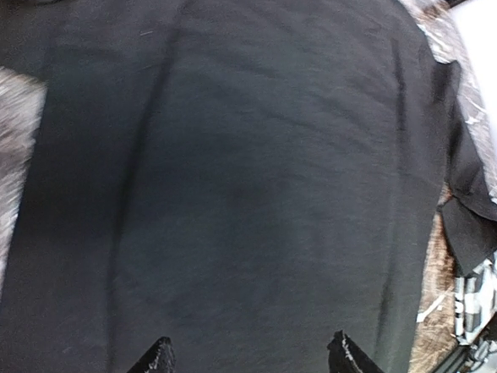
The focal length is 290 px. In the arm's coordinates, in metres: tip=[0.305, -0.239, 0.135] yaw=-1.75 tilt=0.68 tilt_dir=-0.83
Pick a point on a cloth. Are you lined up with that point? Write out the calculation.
Cloth: pixel (243, 150)
Going straight down, the gripper lands at: (180, 288)
Gap right in the image ≈ 0.050 m
Gap up in the image ≈ 0.104 m
Image right, in the arm's axes = (cos(yaw), sin(yaw)) = (cos(-1.75), sin(-1.75)) = (-0.178, -0.984)
Image up, in the arm's axes = (-sin(yaw), cos(yaw)) = (0.984, -0.178)
Move = gap right × image right + gap up × image up = 0.050 × (-0.178, -0.984) + 0.104 × (0.984, -0.178) = (0.093, -0.068) m
Goal = tip + move = (0.305, -0.239) + (0.093, -0.068) = (0.398, -0.307) m
Distance to move = √(0.093² + (-0.068)²) = 0.115 m
Lined up (within 0.02 m)? 0.115 ≥ 0.02, so no
